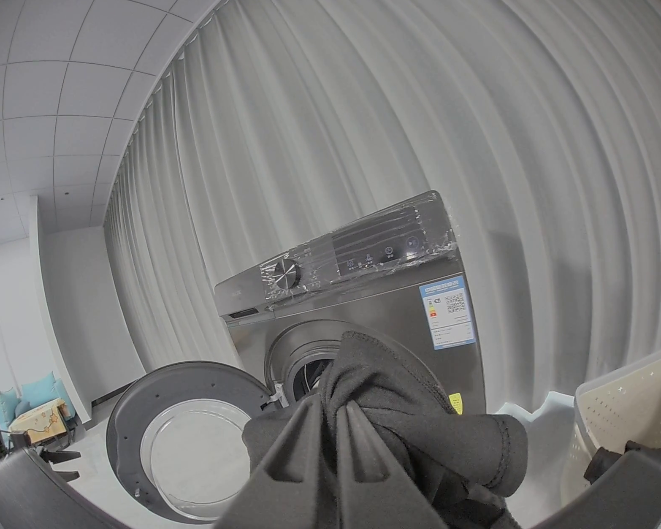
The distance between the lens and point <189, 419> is 14.2 in.
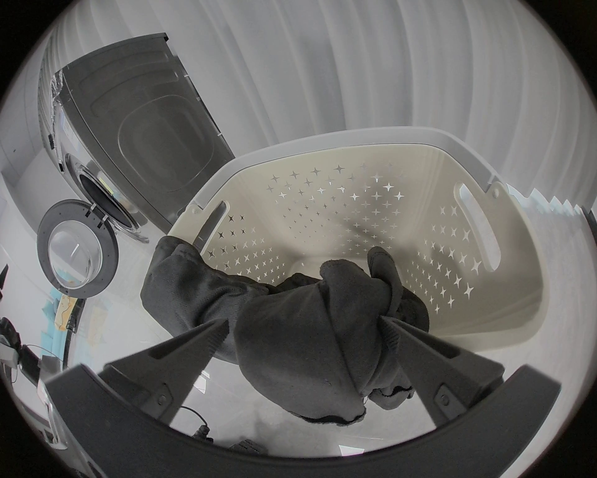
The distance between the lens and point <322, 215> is 13.8 in.
